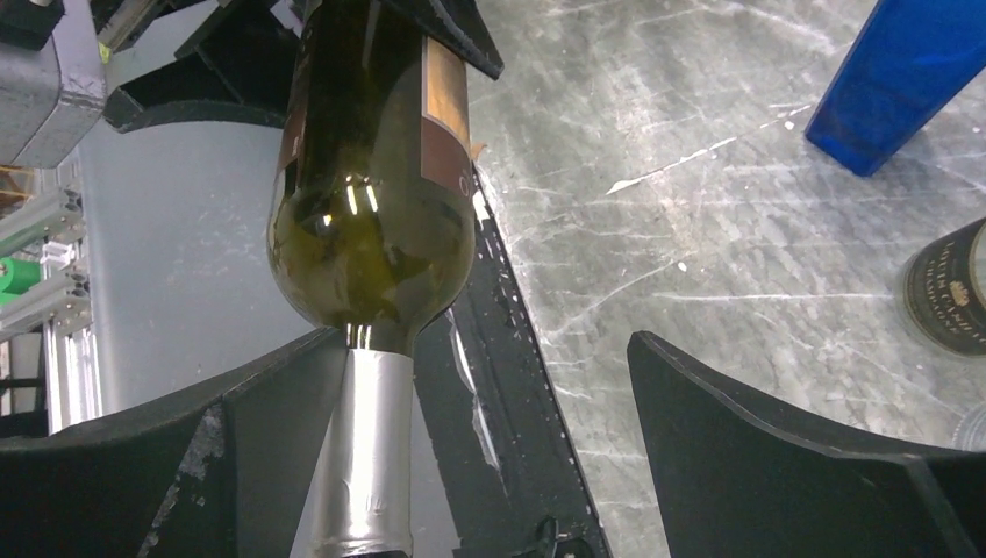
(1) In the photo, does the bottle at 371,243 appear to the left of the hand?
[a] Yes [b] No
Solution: a
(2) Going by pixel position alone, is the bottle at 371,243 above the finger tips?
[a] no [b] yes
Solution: b
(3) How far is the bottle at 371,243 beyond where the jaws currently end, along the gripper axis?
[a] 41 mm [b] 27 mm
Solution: b
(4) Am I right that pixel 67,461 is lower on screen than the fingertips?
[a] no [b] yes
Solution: b
